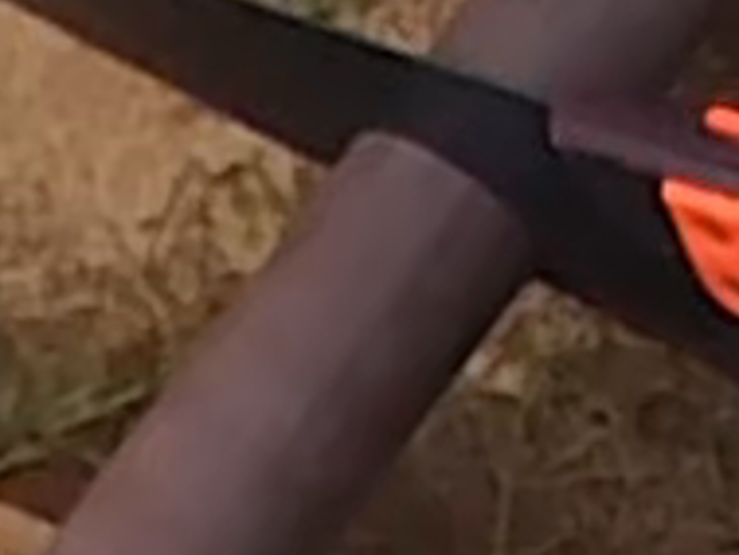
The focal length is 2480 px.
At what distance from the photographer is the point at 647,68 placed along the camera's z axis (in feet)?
2.43

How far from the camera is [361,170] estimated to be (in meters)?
0.72

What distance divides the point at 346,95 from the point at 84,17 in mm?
111

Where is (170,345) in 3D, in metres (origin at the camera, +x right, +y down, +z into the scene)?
(-0.071, 0.025, 0.896)

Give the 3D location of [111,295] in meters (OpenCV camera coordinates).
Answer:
(-0.094, 0.006, 0.911)

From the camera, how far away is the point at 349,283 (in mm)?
696

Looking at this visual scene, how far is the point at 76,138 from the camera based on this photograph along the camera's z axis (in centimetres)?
95.3

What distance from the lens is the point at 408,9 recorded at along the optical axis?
94.4cm

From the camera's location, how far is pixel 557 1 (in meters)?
0.72

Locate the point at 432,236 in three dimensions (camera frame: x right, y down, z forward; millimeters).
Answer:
(18, -11, 693)

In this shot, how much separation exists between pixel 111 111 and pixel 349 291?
10.97 inches

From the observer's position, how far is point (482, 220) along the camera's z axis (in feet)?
2.29

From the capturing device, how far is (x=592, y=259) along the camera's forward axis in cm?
70.1

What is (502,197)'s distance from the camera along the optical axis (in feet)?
2.31
